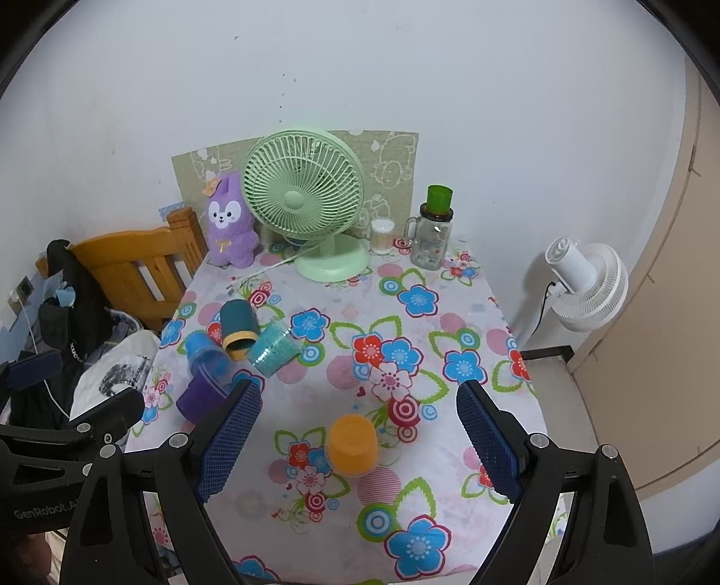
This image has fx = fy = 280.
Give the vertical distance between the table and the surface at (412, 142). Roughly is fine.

Roughly 10 inches.

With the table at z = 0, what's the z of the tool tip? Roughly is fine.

Roughly 11 inches.

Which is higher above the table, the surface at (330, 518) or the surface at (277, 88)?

The surface at (277, 88).

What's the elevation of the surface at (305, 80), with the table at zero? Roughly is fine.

Roughly 16 inches.

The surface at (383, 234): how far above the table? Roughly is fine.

Roughly 2 inches.

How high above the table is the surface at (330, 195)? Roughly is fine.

Roughly 9 inches.

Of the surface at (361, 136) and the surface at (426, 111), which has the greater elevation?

The surface at (426, 111).

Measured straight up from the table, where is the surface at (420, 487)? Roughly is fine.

Roughly 0 inches.

